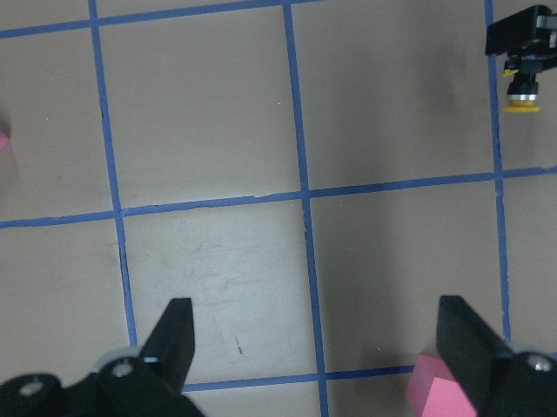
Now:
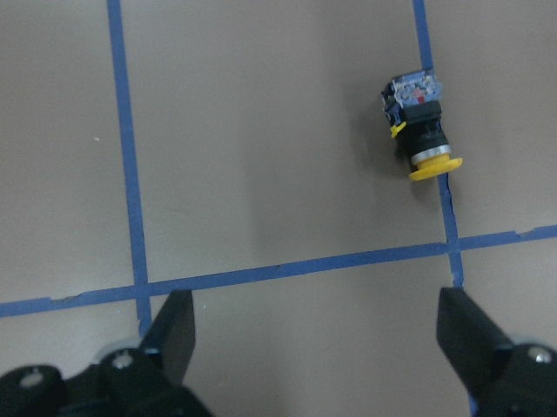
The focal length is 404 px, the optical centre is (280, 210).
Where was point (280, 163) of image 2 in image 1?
[387, 121]
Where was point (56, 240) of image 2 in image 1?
[257, 164]
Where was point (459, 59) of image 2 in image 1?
hidden
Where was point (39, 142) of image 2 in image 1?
[246, 107]
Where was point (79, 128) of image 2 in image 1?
[268, 98]
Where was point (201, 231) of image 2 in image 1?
[338, 162]
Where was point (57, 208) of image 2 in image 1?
[258, 146]
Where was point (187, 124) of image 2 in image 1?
[331, 96]
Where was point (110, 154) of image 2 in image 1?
[286, 114]
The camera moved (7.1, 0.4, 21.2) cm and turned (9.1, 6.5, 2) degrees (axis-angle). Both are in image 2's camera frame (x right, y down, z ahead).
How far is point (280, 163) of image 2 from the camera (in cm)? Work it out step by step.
Match in image 1: (387, 121)
Lens distortion: small
Without the rotation = (387, 121) rotated by (-9.1, -6.5, -2) degrees = (335, 185)
Disparity in x = 335 - 280 = 55 px
Pixels from centre = 335 - 280 = 55 px
Depth = (focal length * move right - pixels from centre * move ahead) / disparity = (404 * 7.1 - 55 * 21.2) / 55 = (2868.4 - 1166) / 55 = 1702.4 / 55 = 31.0 cm
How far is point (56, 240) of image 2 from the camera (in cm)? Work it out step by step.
Match in image 1: (257, 164)
Lens distortion: small
Without the rotation = (257, 164) rotated by (-9.1, -6.5, -2) degrees = (210, 230)
Disparity in x = 210 - 56 = 154 px
Pixels from centre = 210 - 280 = -70 px
Depth = (focal length * move right - pixels from centre * move ahead) / disparity = (404 * 7.1 - (-70) * 21.2) / 154 = (2868.4 - (-1484)) / 154 = 4352.4 / 154 = 28.3 cm
